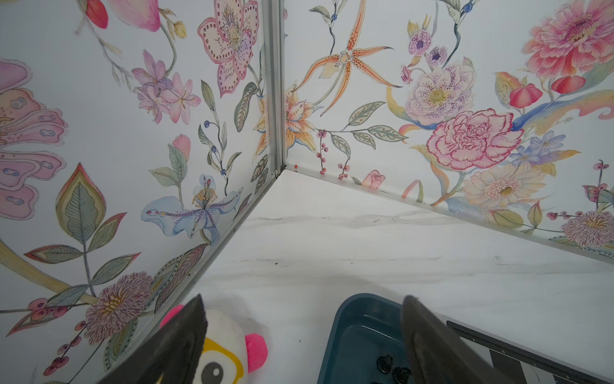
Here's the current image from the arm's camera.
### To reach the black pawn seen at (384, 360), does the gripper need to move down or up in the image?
down

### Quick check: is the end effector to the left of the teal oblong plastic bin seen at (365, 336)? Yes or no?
Yes

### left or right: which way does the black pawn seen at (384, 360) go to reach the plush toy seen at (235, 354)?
left

